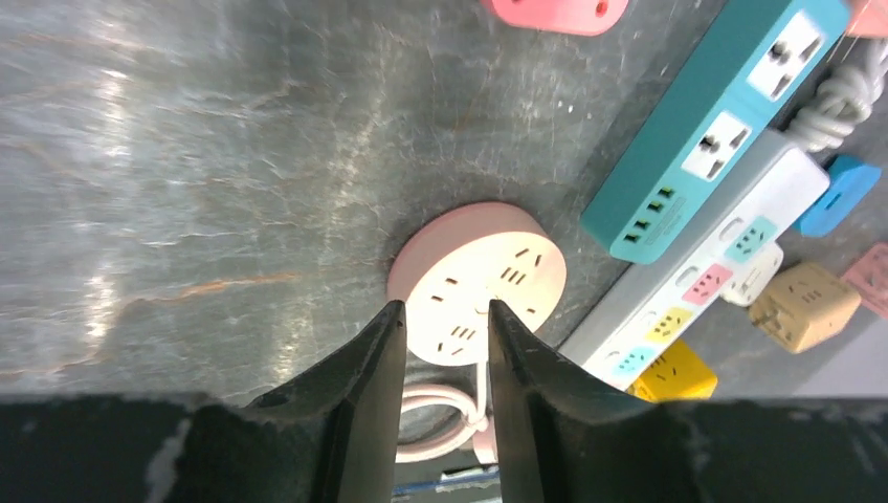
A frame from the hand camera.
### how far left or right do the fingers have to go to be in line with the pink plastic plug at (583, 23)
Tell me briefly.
Close to 57 mm to the right.

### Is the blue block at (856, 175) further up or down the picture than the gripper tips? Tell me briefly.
In the picture, the blue block at (856, 175) appears further up.

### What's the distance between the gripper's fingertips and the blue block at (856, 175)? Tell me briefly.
Around 369 mm, I'd say.

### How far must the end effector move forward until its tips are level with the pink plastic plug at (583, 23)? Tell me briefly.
About 111 mm.

